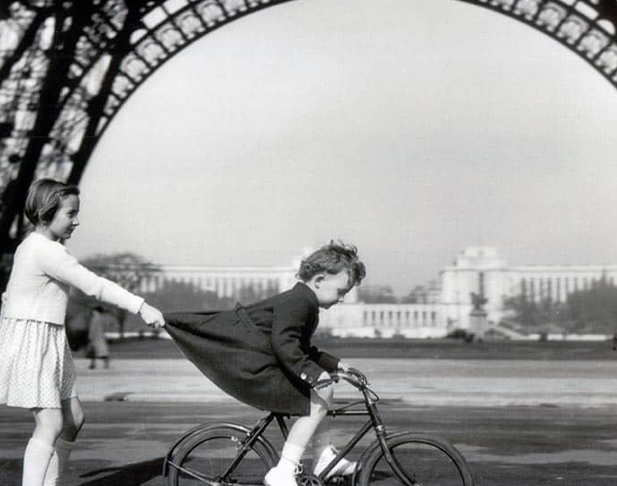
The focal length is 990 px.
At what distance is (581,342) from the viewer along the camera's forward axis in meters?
26.5

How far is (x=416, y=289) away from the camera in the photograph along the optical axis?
602 inches

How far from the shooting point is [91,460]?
585 centimetres

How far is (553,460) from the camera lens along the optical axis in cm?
584

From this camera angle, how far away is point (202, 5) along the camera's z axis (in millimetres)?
19195

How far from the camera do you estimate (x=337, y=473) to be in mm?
3824

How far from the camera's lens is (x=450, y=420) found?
25.9ft

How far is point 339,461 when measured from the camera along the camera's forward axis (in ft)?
12.4

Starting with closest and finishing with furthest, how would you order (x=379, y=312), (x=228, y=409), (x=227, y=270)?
(x=228, y=409), (x=227, y=270), (x=379, y=312)

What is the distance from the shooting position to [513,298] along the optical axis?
28.3 m

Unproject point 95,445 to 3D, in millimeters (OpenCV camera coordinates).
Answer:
(-1404, 1330, 6508)

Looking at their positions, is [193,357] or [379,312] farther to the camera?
[379,312]

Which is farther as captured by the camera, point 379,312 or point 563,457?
point 379,312

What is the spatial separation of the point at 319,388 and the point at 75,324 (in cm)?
1720

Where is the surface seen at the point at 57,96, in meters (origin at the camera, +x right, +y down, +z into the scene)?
(-4.21, -2.45, 16.69)

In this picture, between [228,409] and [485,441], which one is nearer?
[485,441]

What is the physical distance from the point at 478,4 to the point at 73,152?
873 cm

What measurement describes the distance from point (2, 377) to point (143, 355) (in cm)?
1649

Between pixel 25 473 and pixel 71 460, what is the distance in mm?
2041

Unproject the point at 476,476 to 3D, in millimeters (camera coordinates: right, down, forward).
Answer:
(892, 1244, 5259)

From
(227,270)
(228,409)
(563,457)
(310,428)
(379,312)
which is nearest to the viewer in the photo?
(310,428)

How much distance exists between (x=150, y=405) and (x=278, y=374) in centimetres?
592

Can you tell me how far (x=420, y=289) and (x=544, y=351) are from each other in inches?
295
